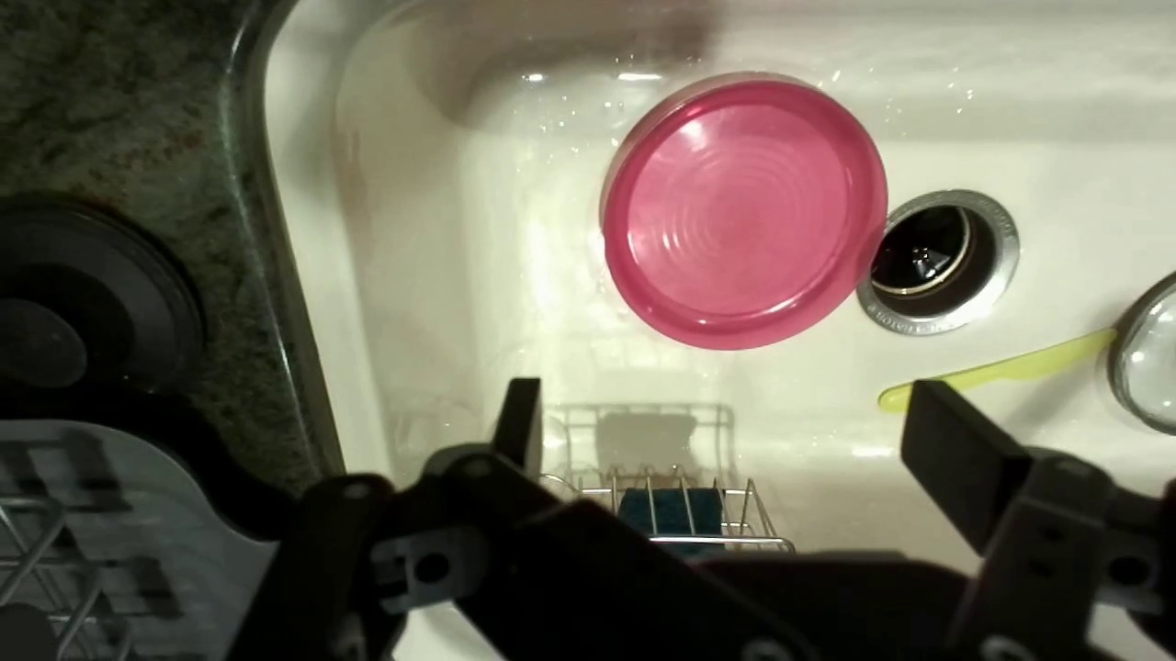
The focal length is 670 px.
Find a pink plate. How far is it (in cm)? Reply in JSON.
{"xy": [744, 211], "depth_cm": 45.5}
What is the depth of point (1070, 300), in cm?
49.0
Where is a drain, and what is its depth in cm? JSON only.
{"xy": [1000, 284], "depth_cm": 48.6}
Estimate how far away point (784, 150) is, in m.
0.43
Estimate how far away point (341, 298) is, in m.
0.28
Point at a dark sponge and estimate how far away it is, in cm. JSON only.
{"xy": [693, 522], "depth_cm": 42.7}
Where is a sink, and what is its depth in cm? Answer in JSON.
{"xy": [404, 274], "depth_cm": 34.8}
